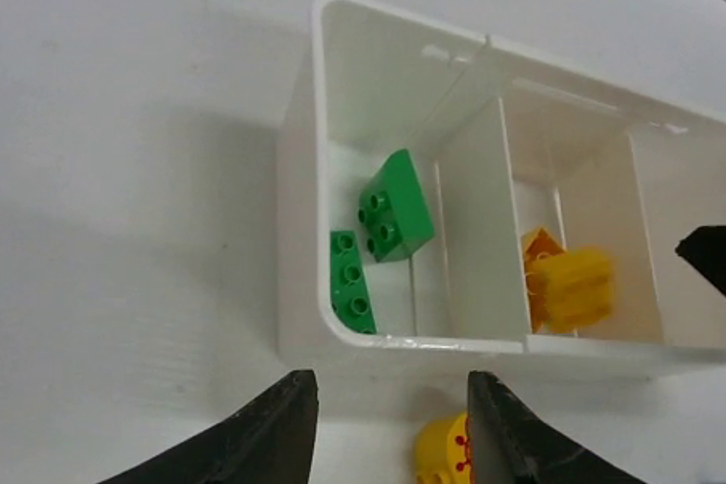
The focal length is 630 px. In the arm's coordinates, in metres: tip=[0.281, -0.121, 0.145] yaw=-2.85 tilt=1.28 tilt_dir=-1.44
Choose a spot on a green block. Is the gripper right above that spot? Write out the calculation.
Green block: at (395, 215)
Going straight down, the gripper lands at: (256, 456)
Offset right in the image ~ 0.047 m
Offset up in the image ~ 0.110 m
Image right, in the arm's axes = (cos(yaw), sin(yaw)) = (cos(-2.85), sin(-2.85)) = (-0.958, -0.287)
Image up, in the arm's axes = (-sin(yaw), cos(yaw)) = (0.287, -0.958)
Move = offset right * image right + offset up * image up = 0.047 * (-0.958, -0.287) + 0.110 * (0.287, -0.958) = (-0.013, -0.119) m
New position = tip + move = (0.281, -0.121) + (-0.013, -0.119) = (0.268, -0.240) m
Distance to move = sqrt((-0.013)**2 + (-0.119)**2) = 0.120 m
Lined up (within 0.02 m)? 0.120 >= 0.02, so no
